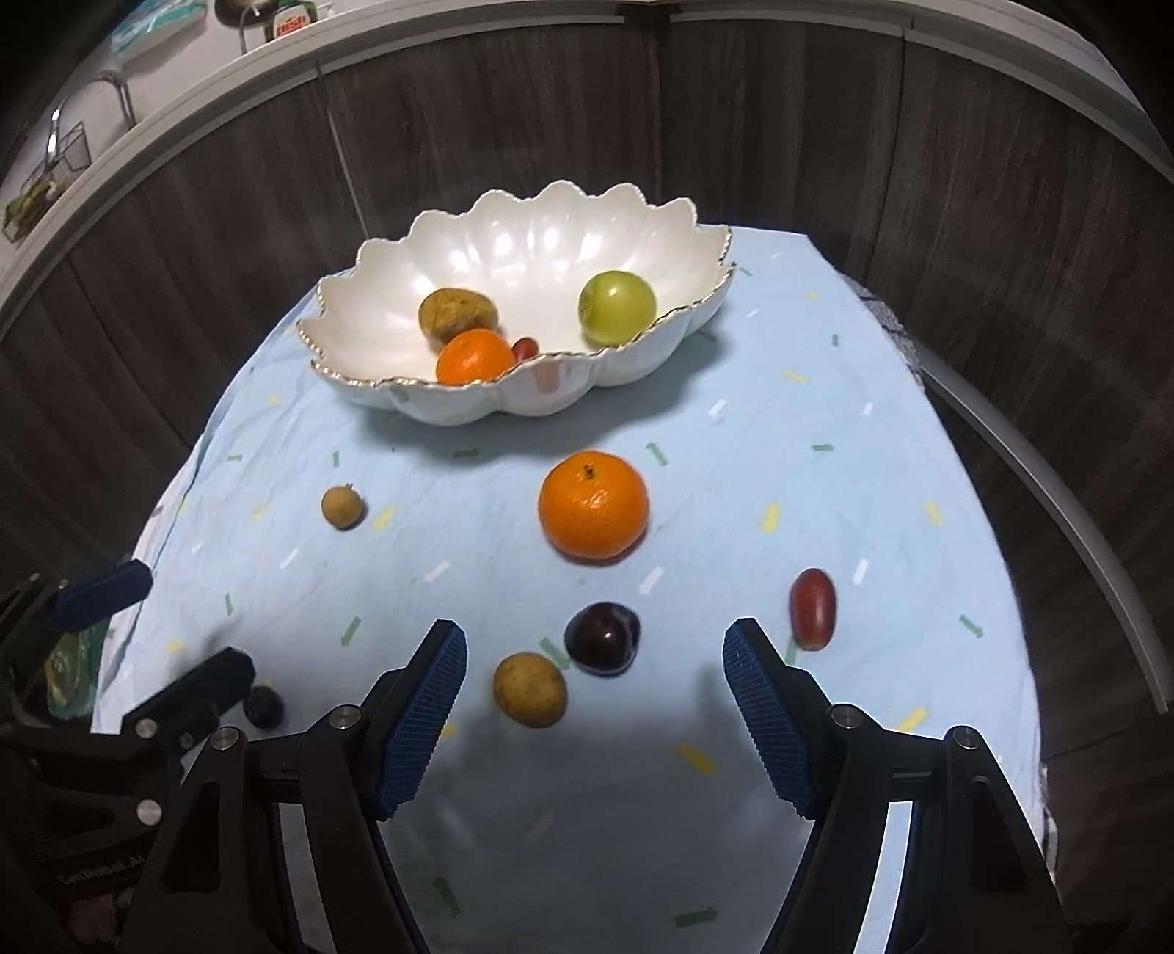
* **camera range to the white scalloped bowl:** 0.34 m
* **camera range to the red fruit at pixel column 813, row 594:** 0.16 m
* **camera range to the small tan fruit at pixel column 527, row 684:** 0.14 m
* **camera range to the mandarin at pixel column 593, row 501:** 0.17 m
* **camera range to the brown fruit at pixel column 450, row 312:** 0.25 m
